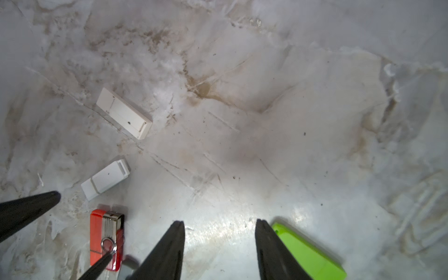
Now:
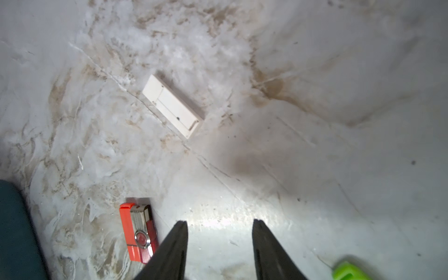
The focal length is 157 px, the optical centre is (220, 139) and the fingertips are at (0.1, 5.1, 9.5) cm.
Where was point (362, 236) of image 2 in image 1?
[282, 199]
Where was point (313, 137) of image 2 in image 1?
[237, 124]
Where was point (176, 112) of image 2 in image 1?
[127, 118]
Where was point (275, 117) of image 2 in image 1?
[207, 112]
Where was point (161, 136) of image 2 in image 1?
[117, 141]
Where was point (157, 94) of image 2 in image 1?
[109, 104]
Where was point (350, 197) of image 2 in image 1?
[269, 168]
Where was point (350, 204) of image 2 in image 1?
[270, 174]
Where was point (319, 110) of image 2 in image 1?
[238, 103]
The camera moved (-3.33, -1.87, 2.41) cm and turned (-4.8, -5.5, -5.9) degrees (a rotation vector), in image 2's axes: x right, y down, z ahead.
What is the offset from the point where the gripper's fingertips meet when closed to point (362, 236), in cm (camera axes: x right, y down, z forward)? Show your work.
In image 1: (282, 199)
Lens distortion: small
Corrected for the turn = (282, 199) rotated by (4.8, 5.5, 5.9) degrees = (292, 193)
Shift in x = 292 − 362 = -70 px
Pixels from centre = 292 − 220 = 72 px
Depth = (focal length × move right − pixels from centre × move ahead) / shift = (157 × (-3.33) − 72 × 2.41) / (-70) = (-522.81 − 173.52) / (-70) = -696.33 / (-70) = 9.9 cm
Right of the camera ≈ 8.9 cm
Down from the camera ≈ 5.8 cm
Offset = (right, down, depth) − fingertips = (8.9, 5.8, 9.9) − (0.1, 5.1, 9.5) = (8.8, 0.7, 0.4) cm
Between the fingers? no
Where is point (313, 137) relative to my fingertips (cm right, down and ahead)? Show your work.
In image 1: (237, 124)
Lens distortion: small
Corrected for the turn = (237, 124) rotated by (4.8, 5.5, 5.9) degrees = (255, 113)
Shift in x = 255 − 313 = -58 px
Pixels from centre = 255 − 220 = 35 px
Depth = (focal length × move right − pixels from centre × move ahead) / shift = (157 × (-3.33) − 35 × 2.41) / (-58) = (-522.81 − 84.35) / (-58) = -607.16 / (-58) = 10.5 cm
Right of the camera = (x − centre x) × depth / focal length = (313 − 220) × 10.5 / 157 = 6.2 cm
Down from the camera = (y − centre y) × depth / focal length = (137 − 139) × 10.5 / 157 = -0.1 cm
Offset = (right, down, depth) − fingertips = (6.2, -0.1, 10.5) − (0.1, 5.1, 9.5) = (6.1, -5.2, 1.0) cm
Between the fingers? no
